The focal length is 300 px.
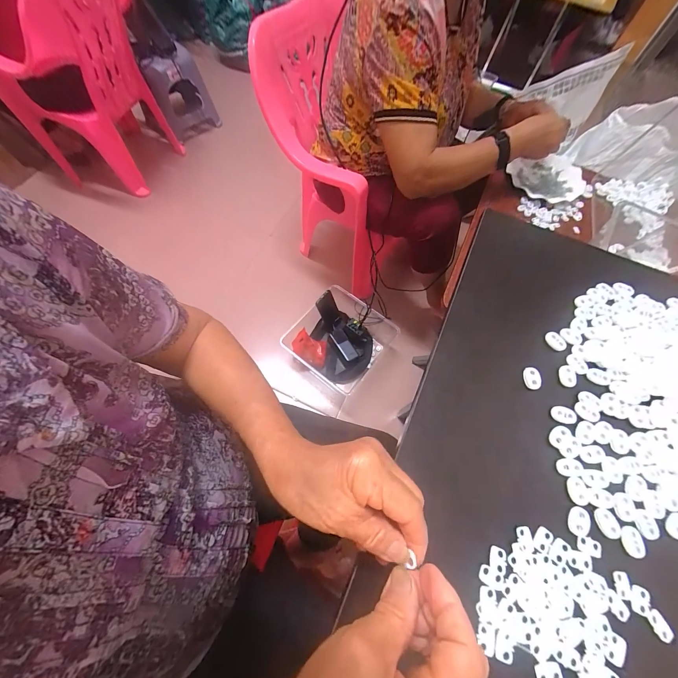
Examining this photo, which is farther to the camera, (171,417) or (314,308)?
(314,308)

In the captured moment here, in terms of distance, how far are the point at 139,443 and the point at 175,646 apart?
192 millimetres

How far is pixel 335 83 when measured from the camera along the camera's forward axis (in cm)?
76.2

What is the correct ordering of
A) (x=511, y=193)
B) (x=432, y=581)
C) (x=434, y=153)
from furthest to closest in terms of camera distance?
(x=511, y=193)
(x=434, y=153)
(x=432, y=581)

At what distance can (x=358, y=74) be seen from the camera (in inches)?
26.73

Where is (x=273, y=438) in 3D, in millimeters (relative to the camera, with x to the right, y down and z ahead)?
(-50, 76, 226)

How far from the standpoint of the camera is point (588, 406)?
29.4 cm

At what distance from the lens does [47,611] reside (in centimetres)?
16.9

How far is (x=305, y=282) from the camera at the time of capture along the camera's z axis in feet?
4.453

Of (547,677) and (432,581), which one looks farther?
(547,677)

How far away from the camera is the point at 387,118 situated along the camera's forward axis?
0.615 metres

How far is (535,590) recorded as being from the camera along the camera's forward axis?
234 millimetres

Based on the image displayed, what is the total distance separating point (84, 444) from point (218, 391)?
0.103 metres

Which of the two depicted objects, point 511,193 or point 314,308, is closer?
point 511,193

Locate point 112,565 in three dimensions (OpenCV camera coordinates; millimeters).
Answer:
(-157, 158, 205)

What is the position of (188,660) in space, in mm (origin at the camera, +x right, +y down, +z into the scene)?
(-148, 314, 289)

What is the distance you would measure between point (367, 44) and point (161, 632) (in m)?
0.972

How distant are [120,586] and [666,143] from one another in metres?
1.509

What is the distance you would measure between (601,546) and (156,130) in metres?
2.382

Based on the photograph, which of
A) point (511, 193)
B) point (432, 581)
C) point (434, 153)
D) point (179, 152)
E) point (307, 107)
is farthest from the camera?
point (179, 152)

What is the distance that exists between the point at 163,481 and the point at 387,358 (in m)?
0.964

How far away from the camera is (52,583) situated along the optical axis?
175 millimetres

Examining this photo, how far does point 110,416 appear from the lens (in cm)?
21.7
